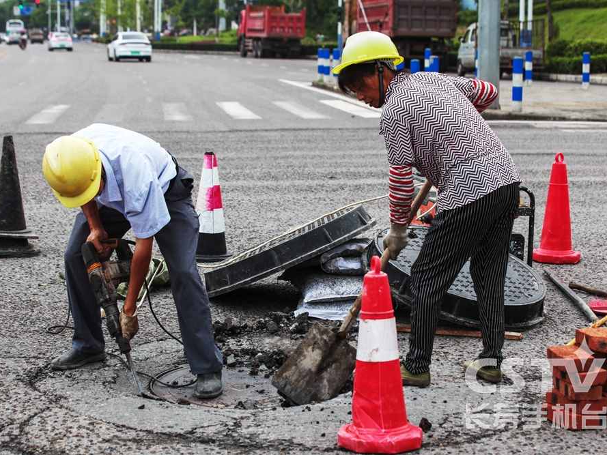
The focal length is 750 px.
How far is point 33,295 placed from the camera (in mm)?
5128

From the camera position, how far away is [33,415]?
131 inches

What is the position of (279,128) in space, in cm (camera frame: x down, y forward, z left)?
(-179, 1360, 43)

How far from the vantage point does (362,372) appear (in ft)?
9.60

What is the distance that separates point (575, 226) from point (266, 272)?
145 inches

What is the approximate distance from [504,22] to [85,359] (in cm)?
2591

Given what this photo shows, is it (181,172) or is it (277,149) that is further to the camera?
(277,149)

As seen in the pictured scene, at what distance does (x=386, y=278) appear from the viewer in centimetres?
290

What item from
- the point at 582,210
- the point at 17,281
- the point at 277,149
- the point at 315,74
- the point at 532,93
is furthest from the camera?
the point at 315,74

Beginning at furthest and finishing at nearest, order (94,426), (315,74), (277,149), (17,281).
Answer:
(315,74), (277,149), (17,281), (94,426)

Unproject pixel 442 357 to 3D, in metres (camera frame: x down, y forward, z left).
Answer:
(0.70, 4.02, -0.74)

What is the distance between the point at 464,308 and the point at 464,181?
1.28 metres

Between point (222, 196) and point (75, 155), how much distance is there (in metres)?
5.09

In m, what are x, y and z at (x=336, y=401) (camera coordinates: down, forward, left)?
(0.80, 3.47, -0.15)

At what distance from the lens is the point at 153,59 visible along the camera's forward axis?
42080 mm

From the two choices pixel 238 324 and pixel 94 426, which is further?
pixel 238 324

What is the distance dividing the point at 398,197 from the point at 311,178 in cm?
584

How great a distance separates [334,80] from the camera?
24.6m

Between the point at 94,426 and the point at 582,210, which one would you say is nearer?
the point at 94,426

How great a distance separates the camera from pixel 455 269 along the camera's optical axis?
11.3 ft

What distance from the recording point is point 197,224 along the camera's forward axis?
3.65 metres

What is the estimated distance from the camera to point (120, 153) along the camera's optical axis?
3.31 meters

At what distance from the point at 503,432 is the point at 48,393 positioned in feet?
6.88
